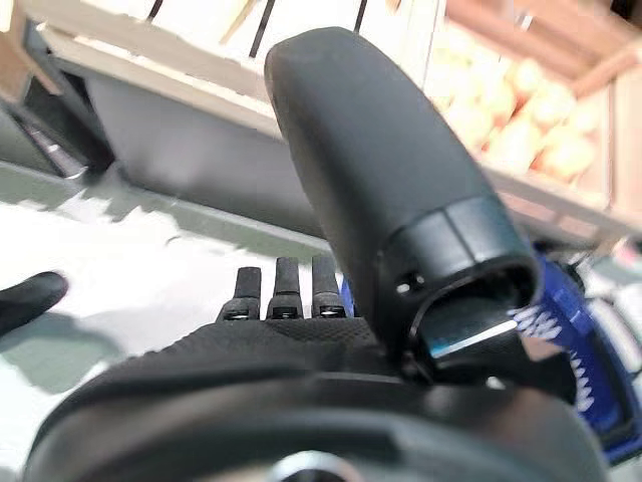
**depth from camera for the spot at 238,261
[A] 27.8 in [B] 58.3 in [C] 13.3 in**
A

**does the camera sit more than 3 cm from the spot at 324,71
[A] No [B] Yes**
B

